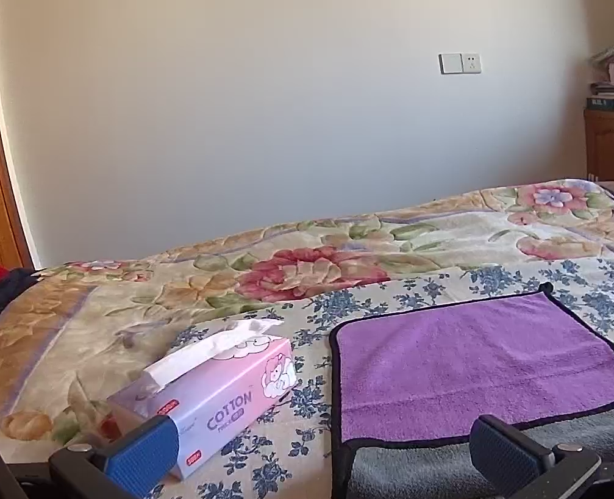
In the real scene, point (x=208, y=183) and point (x=52, y=42) are separated by 0.93 m, point to point.
Point (x=519, y=349) is at a depth of 0.40 m.
In this image, the depth of point (x=547, y=126) is roughly 1.68 m.
Relative to the camera, point (x=148, y=139) sits at a depth of 1.67 m.
The distance of point (x=519, y=349) from point (x=148, y=139) is about 1.60 m.
The camera sees point (x=208, y=183) at a depth of 1.73 m.
The camera sees point (x=456, y=82) at a depth of 1.64 m.
